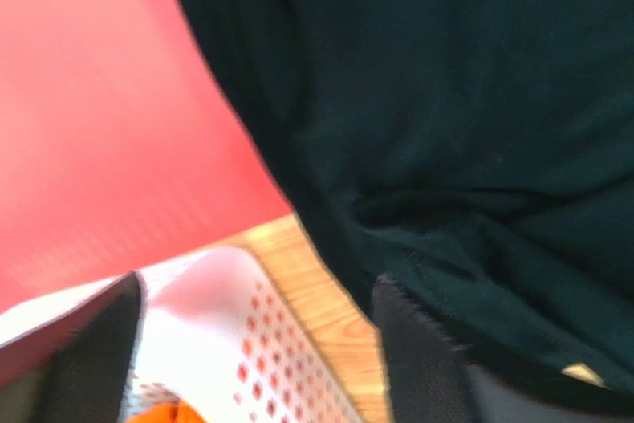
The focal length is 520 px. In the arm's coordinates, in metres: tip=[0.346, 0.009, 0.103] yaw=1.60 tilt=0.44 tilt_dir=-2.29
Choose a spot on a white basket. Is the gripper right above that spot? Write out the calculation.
White basket: at (226, 357)
Where the gripper would land: (323, 165)
Error right in the picture ≈ -0.016 m
Error up in the picture ≈ -0.050 m
Picture right, in the arm's axes = (cos(yaw), sin(yaw)) = (cos(1.60), sin(1.60)) = (-0.029, 1.000)
Picture up, in the arm's axes = (-sin(yaw), cos(yaw)) = (-1.000, -0.029)
Move = error right · picture right + error up · picture up = -0.016 · (-0.029, 1.000) + (-0.050) · (-1.000, -0.029) = (0.050, -0.015) m
New position = tip + move = (0.346, 0.009) + (0.050, -0.015) = (0.396, -0.006) m
Length of the move = √(0.050² + (-0.015)²) = 0.052 m
Lined up (within 0.02 m)? 0.052 ≥ 0.02, so no
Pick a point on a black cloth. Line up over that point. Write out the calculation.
Black cloth: at (490, 76)
Where the gripper would land: (323, 165)
Error right in the picture ≈ 0.054 m
Error up in the picture ≈ 0.043 m
Picture right, in the arm's axes = (cos(yaw), sin(yaw)) = (cos(1.60), sin(1.60)) = (-0.029, 1.000)
Picture up, in the arm's axes = (-sin(yaw), cos(yaw)) = (-1.000, -0.029)
Move = error right · picture right + error up · picture up = 0.054 · (-0.029, 1.000) + 0.043 · (-1.000, -0.029) = (-0.045, 0.053) m
New position = tip + move = (0.346, 0.009) + (-0.045, 0.053) = (0.301, 0.062) m
Length of the move = √((-0.045)² + 0.053²) = 0.070 m
Lined up before moving (within 0.02 m)? 0.070 ≥ 0.02, so no
